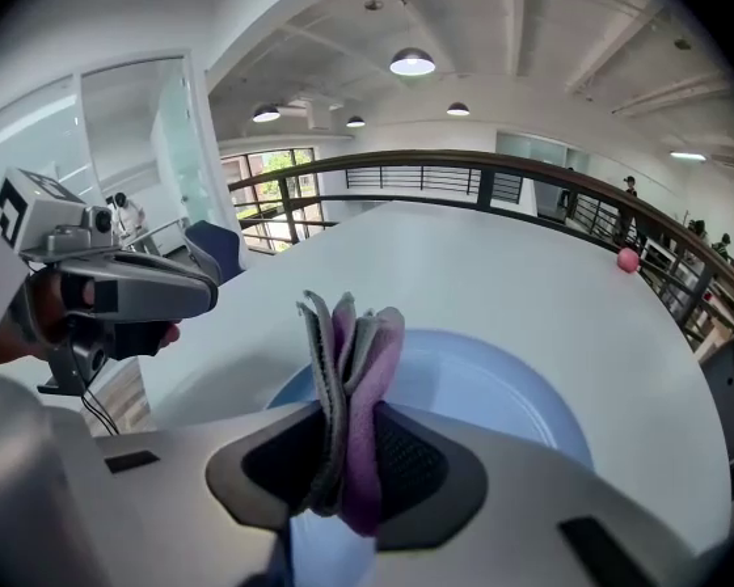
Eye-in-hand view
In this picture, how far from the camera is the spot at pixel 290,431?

The camera is 2.5 in from the spot at pixel 290,431.

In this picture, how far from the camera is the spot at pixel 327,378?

The camera is 3.7 in from the spot at pixel 327,378.

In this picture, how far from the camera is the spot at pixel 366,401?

The camera is 3.6 in from the spot at pixel 366,401.

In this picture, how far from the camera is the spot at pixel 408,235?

The camera is 20.2 in from the spot at pixel 408,235.

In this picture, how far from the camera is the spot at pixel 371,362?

The camera is 4.0 in from the spot at pixel 371,362.

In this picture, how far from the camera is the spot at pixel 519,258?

The camera is 15.6 in from the spot at pixel 519,258.

